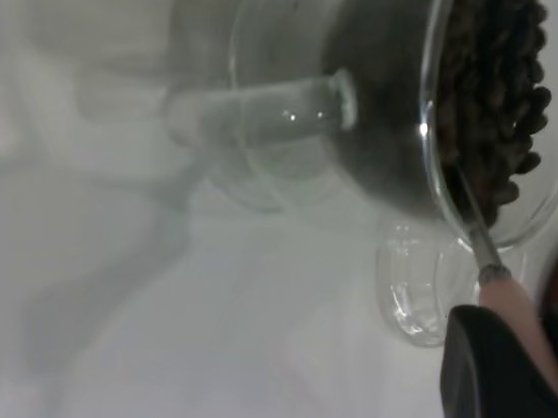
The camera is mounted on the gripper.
Which is farther away in this picture, pixel 463,283 or pixel 511,103? -> pixel 463,283
Distance of pixel 76,57 from the lens in cm? Roughly is fine. Just the number. -> 16
What's the range from the camera to pixel 138,378 in cm? Roughly is fine. Just the number. -> 19
Estimate the true distance between pixel 105,304 and pixel 511,103. Use cm. Roughly is fine. Just the number. -> 13
Report the point-to-point distance between pixel 138,378 and pixel 14,203. Use cm. Roughly is fine. Just the number. -> 7
At what distance from the camera does pixel 14,203 appear in cm? Roughly is fine. Just the number. -> 15
Estimate depth: pixel 105,304. Use cm. Roughly is fine. Just the number. -> 18
